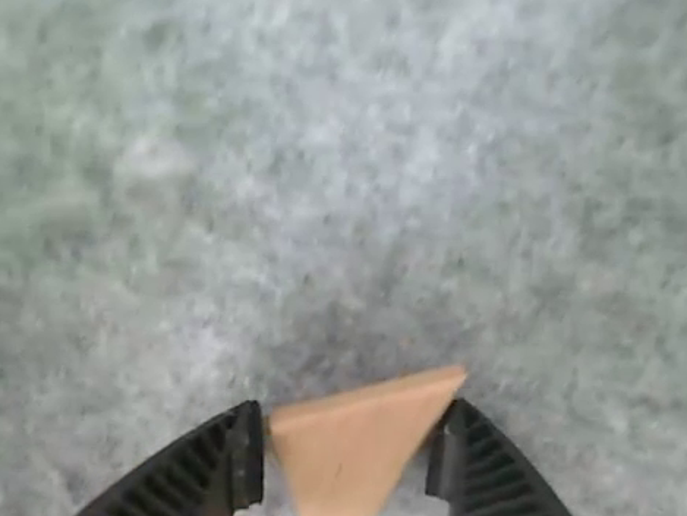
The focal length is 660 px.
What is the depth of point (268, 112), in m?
0.114
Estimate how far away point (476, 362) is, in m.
0.121
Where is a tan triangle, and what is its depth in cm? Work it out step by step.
Location: (347, 458)
Edge pixels: (281, 406), (396, 481)
Apparent size = √((396 - 281)² + (481 - 406)²) = 137 px
True size ≈ 2.4 cm
Distance = focal length · true size / apparent size = 660 · 2.4 / 137 = 11.6 cm
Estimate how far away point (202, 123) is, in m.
0.115
